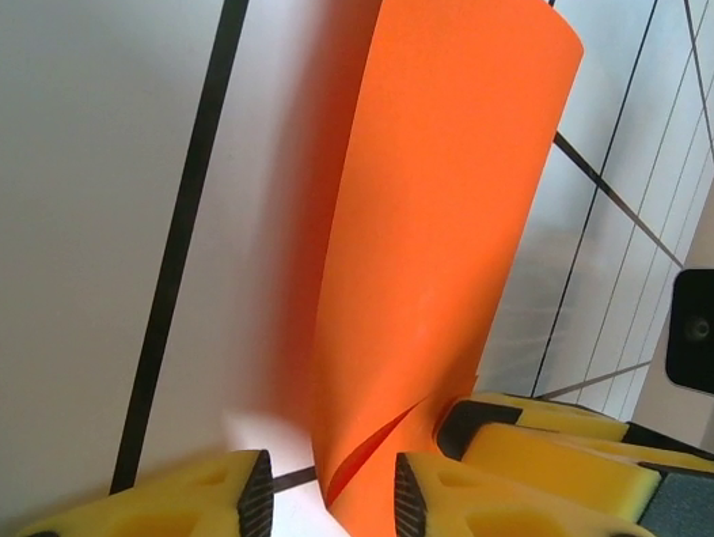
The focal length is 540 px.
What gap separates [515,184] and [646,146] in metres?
0.189

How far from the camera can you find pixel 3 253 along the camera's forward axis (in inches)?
2.24

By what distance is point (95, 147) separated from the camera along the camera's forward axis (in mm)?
62

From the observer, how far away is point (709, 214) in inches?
23.55

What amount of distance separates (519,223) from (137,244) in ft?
0.353

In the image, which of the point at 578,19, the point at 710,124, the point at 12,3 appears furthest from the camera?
the point at 710,124

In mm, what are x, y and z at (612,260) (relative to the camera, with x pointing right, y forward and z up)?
(138, 297, 4)

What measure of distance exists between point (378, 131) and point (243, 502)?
6.3 centimetres

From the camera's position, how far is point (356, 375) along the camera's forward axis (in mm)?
108

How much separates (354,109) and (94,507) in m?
0.075

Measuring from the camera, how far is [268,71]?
0.080 meters

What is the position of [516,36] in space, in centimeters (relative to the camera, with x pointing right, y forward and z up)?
(3.4, 11.7, 5.0)

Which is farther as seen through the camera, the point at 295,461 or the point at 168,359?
the point at 295,461

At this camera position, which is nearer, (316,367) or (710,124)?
(316,367)

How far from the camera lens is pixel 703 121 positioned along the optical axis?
411 mm

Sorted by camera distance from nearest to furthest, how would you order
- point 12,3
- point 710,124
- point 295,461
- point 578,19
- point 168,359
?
point 12,3 → point 168,359 → point 295,461 → point 578,19 → point 710,124

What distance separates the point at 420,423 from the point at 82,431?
0.093 m

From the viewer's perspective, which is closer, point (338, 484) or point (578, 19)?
point (338, 484)

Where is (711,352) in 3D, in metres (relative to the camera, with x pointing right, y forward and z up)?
(0.116, 0.180, -0.028)

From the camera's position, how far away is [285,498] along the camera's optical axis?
4.41 inches

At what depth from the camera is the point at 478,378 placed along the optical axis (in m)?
0.181

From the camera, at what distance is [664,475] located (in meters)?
0.118

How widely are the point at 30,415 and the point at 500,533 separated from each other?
63mm
